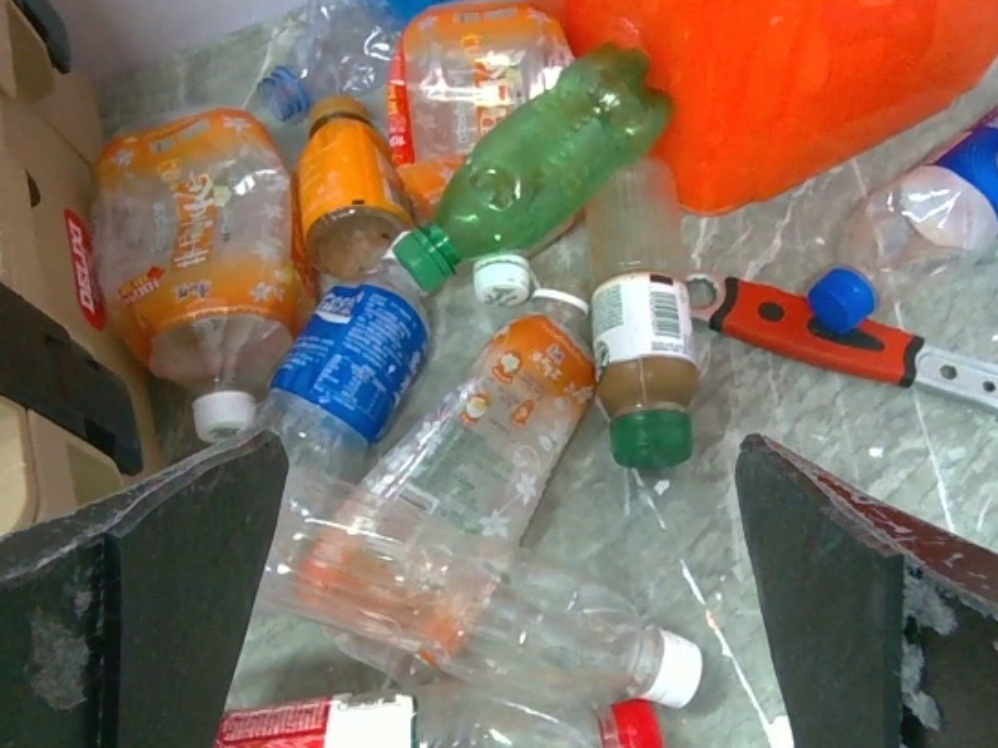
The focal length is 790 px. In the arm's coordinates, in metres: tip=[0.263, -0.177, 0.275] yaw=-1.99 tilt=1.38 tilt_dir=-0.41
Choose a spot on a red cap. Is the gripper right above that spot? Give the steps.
Red cap: at (641, 741)
Where the gripper would land: (564, 644)
Error right in the image ≈ 0.033 m
Error up in the image ≈ -0.042 m
Image right, in the arm's axes = (cos(yaw), sin(yaw)) = (cos(-1.99), sin(-1.99)) = (-0.407, -0.913)
Image up, in the arm's axes = (-sin(yaw), cos(yaw)) = (0.913, -0.407)
Move = error right × image right + error up × image up = 0.033 × (-0.407, -0.913) + (-0.042) × (0.913, -0.407) = (-0.052, -0.013) m
Goal = tip + move = (0.263, -0.177) + (-0.052, -0.013) = (0.211, -0.190) m
Distance to move = √((-0.052)² + (-0.013)²) = 0.054 m
Lined up (within 0.02 m)? 0.054 ≥ 0.02, so no
